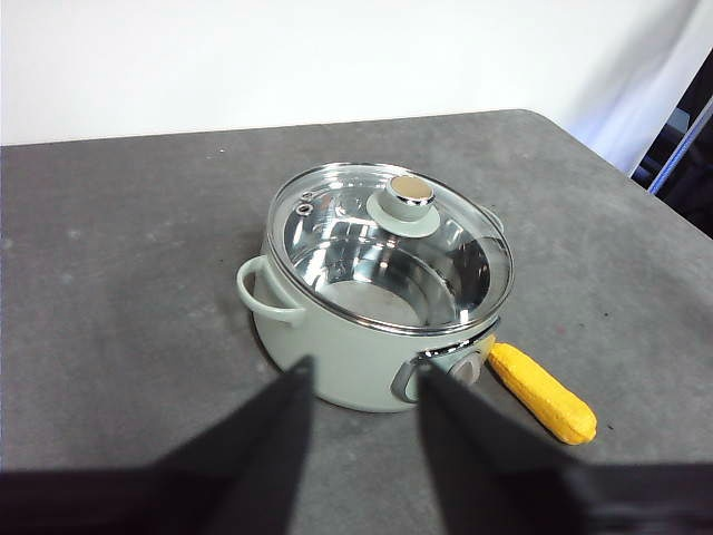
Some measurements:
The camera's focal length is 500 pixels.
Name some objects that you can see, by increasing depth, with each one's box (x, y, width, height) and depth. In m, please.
- yellow corn cob: [489, 343, 108, 102], 0.501 m
- light green cooking pot: [237, 163, 277, 248], 0.594 m

